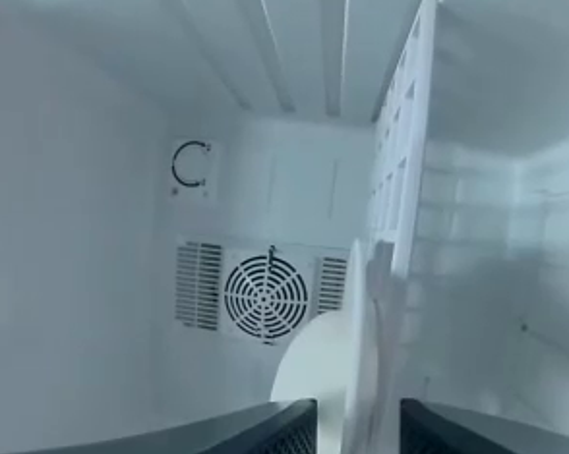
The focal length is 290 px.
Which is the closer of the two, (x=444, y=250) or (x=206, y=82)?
(x=206, y=82)

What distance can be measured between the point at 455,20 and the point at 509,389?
302mm

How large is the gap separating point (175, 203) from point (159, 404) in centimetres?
22.7

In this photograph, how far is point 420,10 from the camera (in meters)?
0.106

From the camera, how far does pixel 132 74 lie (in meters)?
0.215

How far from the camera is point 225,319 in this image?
0.946 feet

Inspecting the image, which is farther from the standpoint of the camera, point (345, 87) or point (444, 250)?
point (444, 250)

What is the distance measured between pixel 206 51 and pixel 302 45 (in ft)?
0.210

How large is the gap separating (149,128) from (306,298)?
0.722ft

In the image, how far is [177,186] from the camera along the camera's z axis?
0.984 feet

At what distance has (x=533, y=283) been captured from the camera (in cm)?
19.9

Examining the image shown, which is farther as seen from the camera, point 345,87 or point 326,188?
point 326,188

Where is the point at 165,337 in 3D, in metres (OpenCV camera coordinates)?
(-0.131, 0.114, 0.302)

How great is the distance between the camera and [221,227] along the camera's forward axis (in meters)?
0.291

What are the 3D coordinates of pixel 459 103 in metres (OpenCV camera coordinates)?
(0.119, -0.091, 0.177)

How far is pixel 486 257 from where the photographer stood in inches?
9.61

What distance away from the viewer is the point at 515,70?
0.403 ft

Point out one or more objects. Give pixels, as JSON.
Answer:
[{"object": "plate", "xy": [345, 404]}, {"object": "shelf", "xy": [399, 153]}]
